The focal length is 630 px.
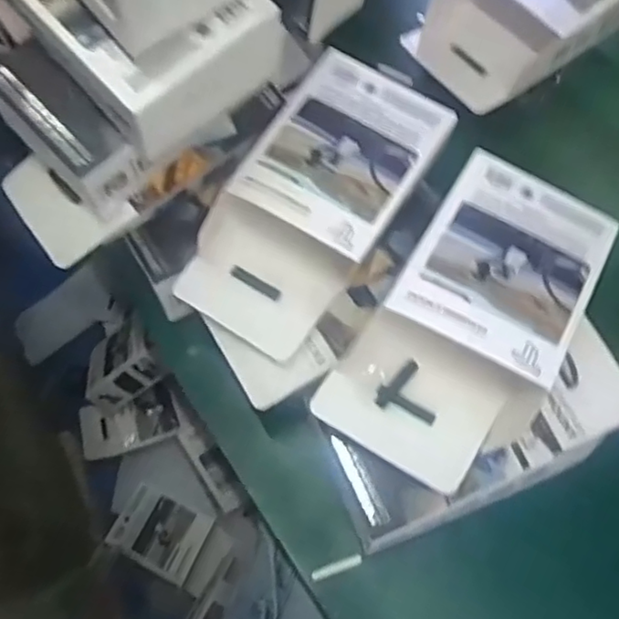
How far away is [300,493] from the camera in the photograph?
0.615 meters

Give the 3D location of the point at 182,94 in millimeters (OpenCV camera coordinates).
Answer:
(-90, -152, 448)

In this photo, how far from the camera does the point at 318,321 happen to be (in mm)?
563

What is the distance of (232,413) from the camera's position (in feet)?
2.082

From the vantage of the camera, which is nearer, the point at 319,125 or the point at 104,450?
the point at 319,125

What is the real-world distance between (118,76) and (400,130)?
9.60 inches

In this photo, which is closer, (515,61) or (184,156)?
(184,156)

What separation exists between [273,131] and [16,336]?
110.4cm

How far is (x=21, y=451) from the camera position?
1050 mm

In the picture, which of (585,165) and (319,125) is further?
(585,165)

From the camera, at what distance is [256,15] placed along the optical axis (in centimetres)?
44.6

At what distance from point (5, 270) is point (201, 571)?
0.757 meters

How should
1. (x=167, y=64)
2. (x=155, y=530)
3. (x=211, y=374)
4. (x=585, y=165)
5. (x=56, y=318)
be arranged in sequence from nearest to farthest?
(x=167, y=64)
(x=211, y=374)
(x=585, y=165)
(x=155, y=530)
(x=56, y=318)

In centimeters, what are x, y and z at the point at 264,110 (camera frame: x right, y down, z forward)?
(-4.2, -18.4, 58.3)

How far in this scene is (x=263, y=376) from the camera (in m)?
0.549

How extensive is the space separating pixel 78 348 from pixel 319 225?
1048 mm

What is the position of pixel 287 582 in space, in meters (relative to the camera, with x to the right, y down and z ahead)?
(-0.024, 0.294, 0.682)

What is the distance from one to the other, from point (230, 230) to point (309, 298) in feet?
0.307

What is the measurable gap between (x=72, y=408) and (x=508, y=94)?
1029 mm

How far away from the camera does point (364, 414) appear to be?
1.678 ft

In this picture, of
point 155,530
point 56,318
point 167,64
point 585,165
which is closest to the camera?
point 167,64

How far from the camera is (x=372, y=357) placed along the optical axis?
1.727 ft

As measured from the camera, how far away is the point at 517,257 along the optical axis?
0.500 meters
